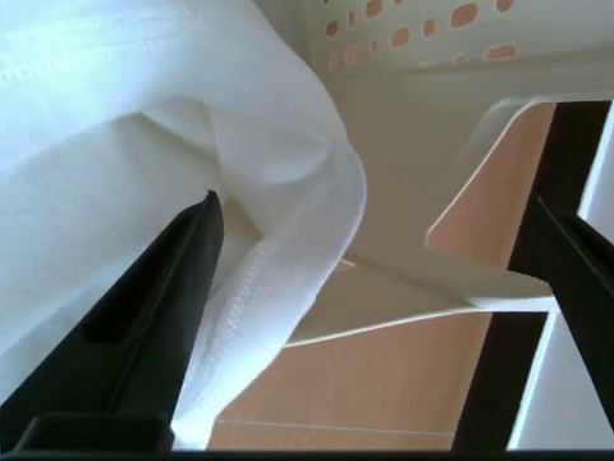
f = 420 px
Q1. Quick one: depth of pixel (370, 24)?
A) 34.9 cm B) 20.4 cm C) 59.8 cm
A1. A

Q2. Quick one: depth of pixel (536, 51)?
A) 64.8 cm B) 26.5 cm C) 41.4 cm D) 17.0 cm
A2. B

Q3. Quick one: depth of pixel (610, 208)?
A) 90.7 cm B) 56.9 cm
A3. B

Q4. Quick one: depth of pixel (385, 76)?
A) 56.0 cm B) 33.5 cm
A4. B

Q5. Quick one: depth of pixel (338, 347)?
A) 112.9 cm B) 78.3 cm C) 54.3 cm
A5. C

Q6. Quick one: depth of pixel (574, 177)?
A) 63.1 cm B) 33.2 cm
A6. A

